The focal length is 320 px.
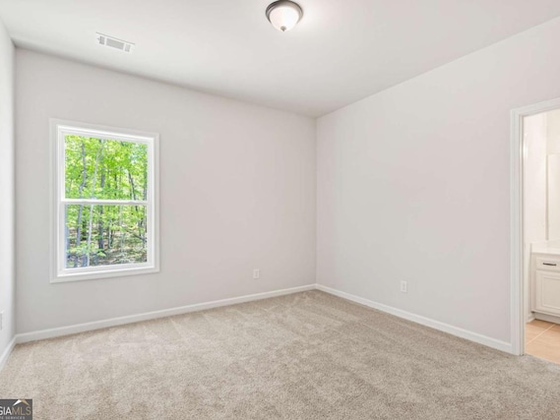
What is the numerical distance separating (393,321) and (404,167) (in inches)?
69.5

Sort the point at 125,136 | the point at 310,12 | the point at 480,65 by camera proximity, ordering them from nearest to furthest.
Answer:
1. the point at 310,12
2. the point at 480,65
3. the point at 125,136

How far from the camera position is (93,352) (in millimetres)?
2794

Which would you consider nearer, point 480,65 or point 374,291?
point 480,65

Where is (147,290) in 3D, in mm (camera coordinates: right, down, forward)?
(-1533, 933, 3667)

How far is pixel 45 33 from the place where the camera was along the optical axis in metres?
2.79

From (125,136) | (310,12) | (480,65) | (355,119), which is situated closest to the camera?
(310,12)

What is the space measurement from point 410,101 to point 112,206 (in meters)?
3.59

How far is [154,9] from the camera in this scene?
95.6 inches

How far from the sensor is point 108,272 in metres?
3.44

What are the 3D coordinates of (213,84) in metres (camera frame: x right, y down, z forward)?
(-0.80, -1.51, 3.80)

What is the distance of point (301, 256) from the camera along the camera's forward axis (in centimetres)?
495

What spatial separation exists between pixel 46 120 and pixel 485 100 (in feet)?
13.8

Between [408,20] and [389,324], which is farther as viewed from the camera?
[389,324]

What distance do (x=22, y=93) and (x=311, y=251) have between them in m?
3.99

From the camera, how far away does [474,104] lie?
118 inches

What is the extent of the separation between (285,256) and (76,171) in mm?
2880

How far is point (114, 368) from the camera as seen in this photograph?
8.23ft

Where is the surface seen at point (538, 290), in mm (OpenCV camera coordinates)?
(3005, 937, 3616)

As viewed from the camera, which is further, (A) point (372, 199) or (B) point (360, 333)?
(A) point (372, 199)

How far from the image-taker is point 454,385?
2.21 metres

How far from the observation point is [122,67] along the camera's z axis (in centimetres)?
338

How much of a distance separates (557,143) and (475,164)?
174 cm
